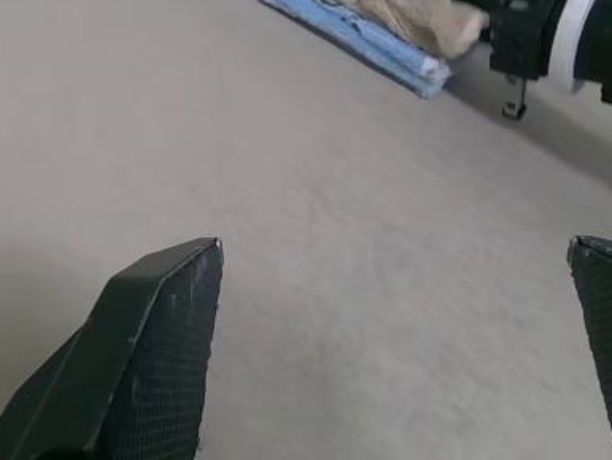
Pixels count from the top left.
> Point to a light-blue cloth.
<321, 11>
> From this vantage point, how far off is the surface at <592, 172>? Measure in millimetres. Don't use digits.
three hundred eighty-four millimetres
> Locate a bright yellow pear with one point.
no bright yellow pear in this image
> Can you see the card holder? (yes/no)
no
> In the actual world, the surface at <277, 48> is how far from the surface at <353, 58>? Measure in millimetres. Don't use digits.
forty-nine millimetres
